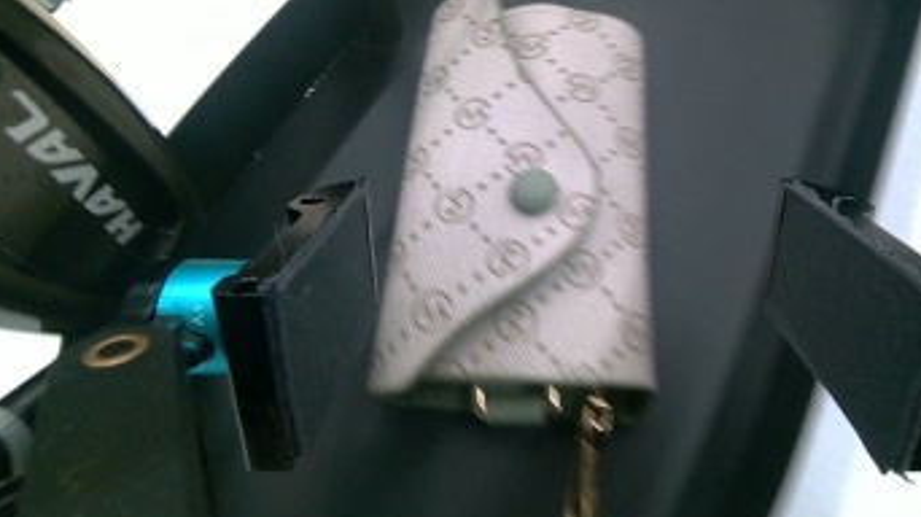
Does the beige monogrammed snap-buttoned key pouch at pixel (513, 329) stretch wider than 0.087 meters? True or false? False.
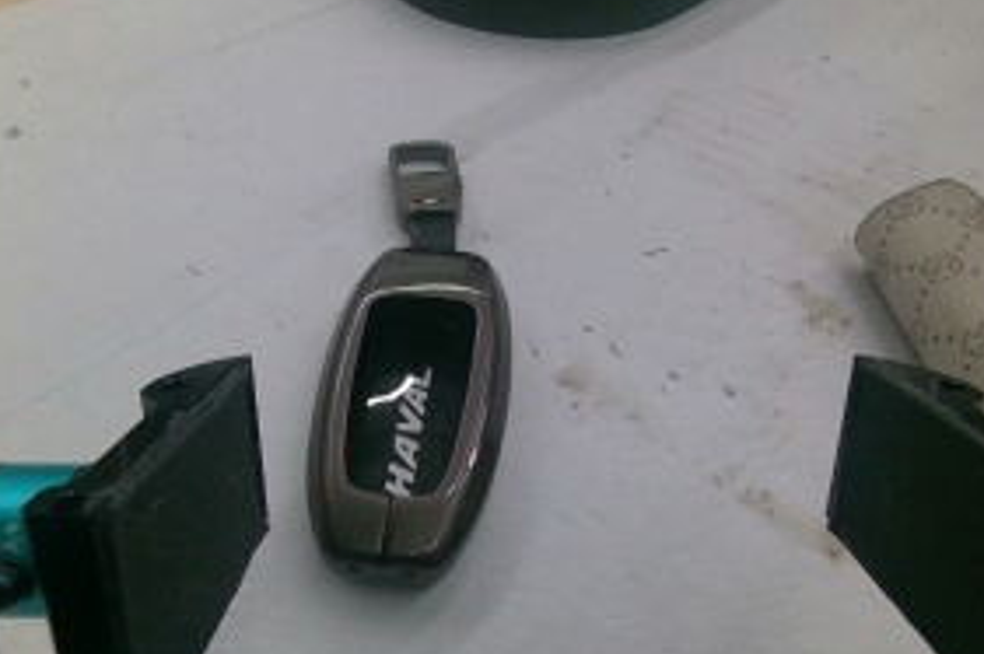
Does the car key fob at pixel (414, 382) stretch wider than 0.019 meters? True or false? True.
